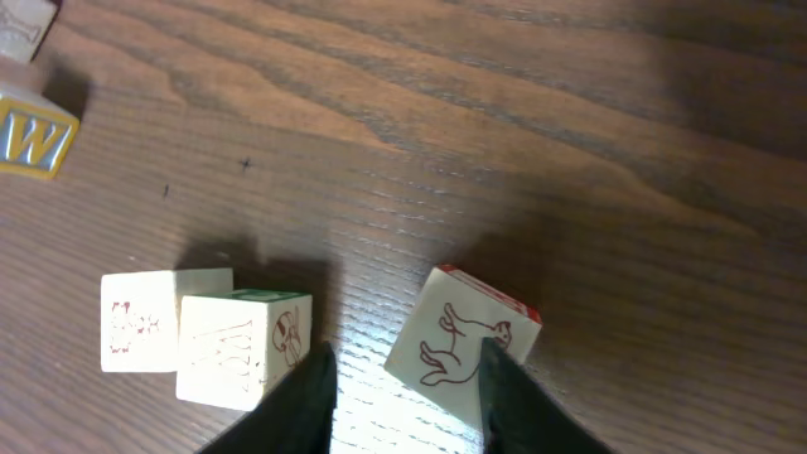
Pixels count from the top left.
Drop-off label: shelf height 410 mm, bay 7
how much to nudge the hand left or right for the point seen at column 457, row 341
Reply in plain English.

Roughly 0.015 m to the right for the point seen at column 457, row 341.

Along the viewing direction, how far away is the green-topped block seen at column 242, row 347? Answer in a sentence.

It's 0.116 m away.

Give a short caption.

Toy blocks on a wooden table

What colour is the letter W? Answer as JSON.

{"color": "yellow"}

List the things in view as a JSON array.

["wooden surface", "blocks with animal drawings", "block with a letter W", "dark gripper fingers"]

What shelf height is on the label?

The shelf height on the label is 410 mm.

